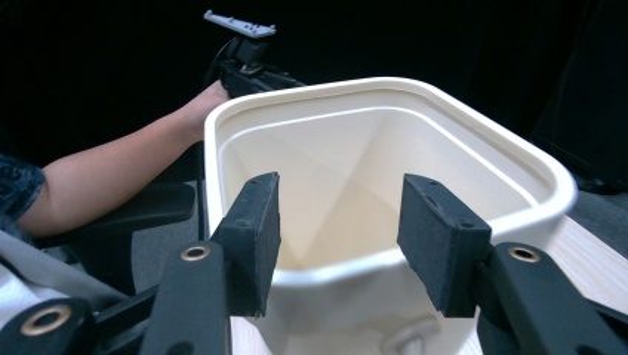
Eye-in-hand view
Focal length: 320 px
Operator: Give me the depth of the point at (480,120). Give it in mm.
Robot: 206
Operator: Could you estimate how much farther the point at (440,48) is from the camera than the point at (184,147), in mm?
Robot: 933
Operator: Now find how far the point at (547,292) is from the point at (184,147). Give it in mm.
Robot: 483
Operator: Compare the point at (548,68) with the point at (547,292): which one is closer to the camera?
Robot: point at (547,292)
